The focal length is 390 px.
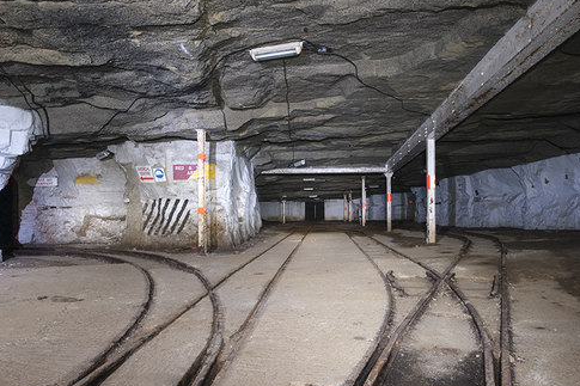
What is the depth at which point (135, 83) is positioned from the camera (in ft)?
25.0

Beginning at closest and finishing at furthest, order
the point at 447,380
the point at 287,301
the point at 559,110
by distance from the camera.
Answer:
the point at 447,380
the point at 287,301
the point at 559,110

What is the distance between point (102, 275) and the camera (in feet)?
23.1

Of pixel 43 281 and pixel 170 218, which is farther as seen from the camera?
pixel 170 218

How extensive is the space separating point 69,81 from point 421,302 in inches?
286

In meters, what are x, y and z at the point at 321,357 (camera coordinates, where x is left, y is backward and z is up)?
(-0.25, -3.12, -1.33)

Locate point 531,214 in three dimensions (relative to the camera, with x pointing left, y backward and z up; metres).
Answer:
(-10.23, -16.04, -0.91)

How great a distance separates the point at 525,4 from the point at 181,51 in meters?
5.01

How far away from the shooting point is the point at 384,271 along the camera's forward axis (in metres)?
6.85

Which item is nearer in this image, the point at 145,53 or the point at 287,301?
the point at 287,301

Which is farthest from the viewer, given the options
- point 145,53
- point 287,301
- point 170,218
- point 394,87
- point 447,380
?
point 170,218

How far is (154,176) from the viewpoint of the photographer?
11.9 metres

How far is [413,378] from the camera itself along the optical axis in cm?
280

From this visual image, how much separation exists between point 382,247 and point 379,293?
598 cm

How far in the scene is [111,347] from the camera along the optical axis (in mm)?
3348

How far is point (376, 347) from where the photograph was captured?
10.6 feet

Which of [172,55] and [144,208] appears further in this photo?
[144,208]

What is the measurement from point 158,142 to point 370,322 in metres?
9.59

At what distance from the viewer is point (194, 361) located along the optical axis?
118 inches

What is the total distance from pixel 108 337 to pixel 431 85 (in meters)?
7.10

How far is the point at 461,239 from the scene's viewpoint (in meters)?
12.5

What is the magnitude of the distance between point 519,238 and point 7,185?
17.1 meters

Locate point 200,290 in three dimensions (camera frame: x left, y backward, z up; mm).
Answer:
(1285, -5659, -1413)
